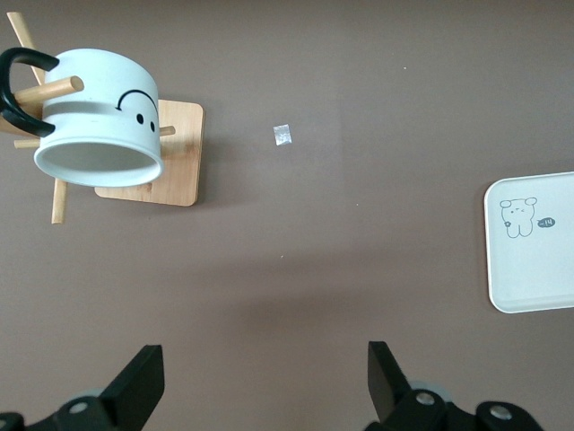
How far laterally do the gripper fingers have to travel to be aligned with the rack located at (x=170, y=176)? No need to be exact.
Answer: 178 mm left
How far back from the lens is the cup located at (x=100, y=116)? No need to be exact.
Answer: 262 mm
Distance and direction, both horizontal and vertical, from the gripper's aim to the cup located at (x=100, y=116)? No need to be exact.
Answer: 134 mm left and 131 mm up
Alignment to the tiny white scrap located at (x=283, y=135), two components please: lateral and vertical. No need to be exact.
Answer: 0 mm right and 160 mm up
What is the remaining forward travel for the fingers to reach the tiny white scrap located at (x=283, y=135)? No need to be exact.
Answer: 400 mm
